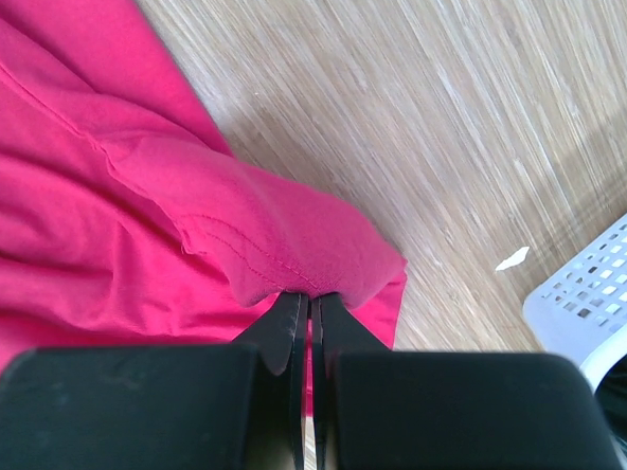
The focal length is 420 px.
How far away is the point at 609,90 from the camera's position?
10.83 inches

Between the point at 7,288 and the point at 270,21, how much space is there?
0.201m

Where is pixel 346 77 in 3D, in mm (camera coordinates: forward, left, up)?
(240, -19, 92)

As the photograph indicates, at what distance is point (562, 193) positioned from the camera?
294 millimetres

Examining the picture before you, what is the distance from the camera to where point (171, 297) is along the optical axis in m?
0.244

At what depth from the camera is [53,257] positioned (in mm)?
227

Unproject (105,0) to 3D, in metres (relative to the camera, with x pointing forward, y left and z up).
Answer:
(0.201, 0.101, 0.114)

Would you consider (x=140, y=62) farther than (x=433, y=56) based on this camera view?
No

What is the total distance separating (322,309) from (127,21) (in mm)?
184

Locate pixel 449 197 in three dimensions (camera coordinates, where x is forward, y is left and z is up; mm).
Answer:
(278, -92, 25)

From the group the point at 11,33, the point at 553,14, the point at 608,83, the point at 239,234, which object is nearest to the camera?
the point at 239,234

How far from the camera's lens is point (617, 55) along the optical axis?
26.8cm

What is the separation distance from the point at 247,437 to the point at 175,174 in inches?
6.52

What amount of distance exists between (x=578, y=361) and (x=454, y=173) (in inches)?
5.17

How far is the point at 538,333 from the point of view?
290 millimetres

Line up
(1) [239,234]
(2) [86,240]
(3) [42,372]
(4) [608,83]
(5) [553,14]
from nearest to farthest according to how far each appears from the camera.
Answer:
(3) [42,372], (1) [239,234], (2) [86,240], (5) [553,14], (4) [608,83]

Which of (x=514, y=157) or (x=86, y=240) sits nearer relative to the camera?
(x=86, y=240)

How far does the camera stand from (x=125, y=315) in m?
0.240

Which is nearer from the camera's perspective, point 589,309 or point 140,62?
point 140,62

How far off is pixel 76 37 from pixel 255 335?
0.621 ft

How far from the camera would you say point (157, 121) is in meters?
0.212

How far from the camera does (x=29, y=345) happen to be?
0.227 m

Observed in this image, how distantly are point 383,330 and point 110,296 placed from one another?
0.179 meters
